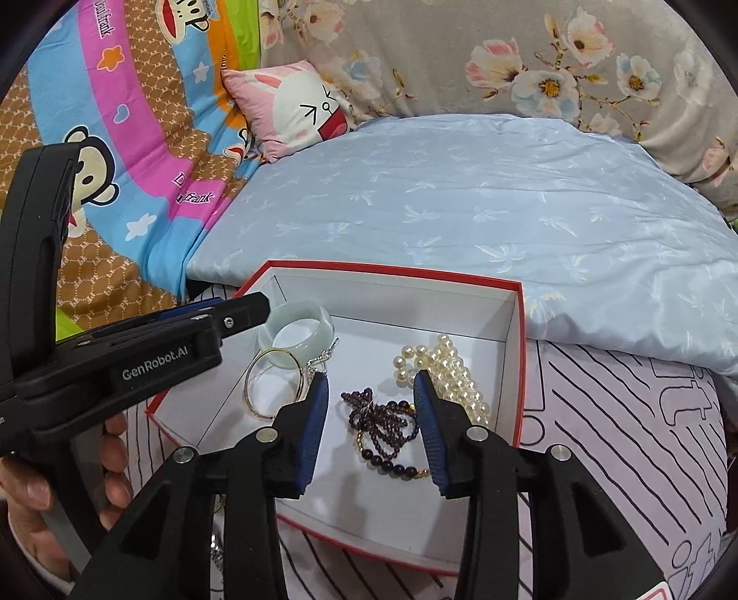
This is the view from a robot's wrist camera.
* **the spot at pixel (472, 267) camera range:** 249 mm
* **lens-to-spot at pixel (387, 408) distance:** 193 mm
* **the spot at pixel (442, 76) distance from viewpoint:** 640 mm
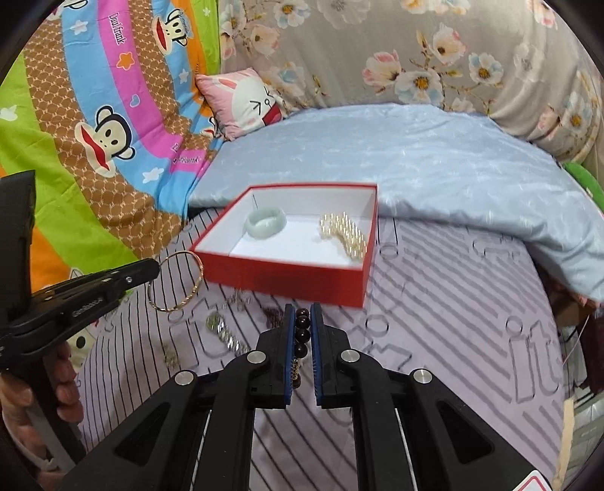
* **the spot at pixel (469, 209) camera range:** 307 mm
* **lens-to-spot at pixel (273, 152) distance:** 610 mm
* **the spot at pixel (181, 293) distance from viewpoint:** 321 mm
